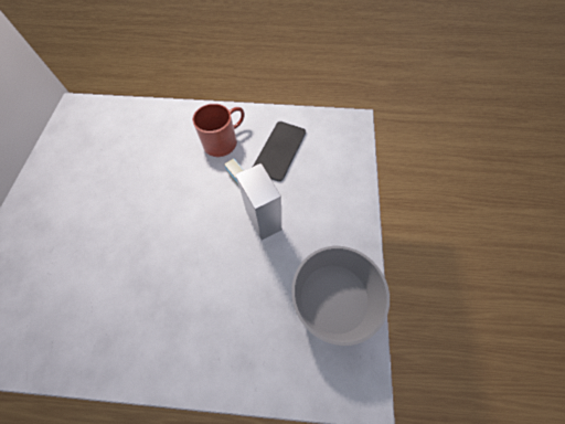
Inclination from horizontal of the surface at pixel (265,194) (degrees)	0
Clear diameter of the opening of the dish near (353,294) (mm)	139
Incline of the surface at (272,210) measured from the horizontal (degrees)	90
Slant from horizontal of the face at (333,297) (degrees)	0
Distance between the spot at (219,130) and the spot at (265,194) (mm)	206
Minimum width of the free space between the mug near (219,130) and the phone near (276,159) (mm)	58
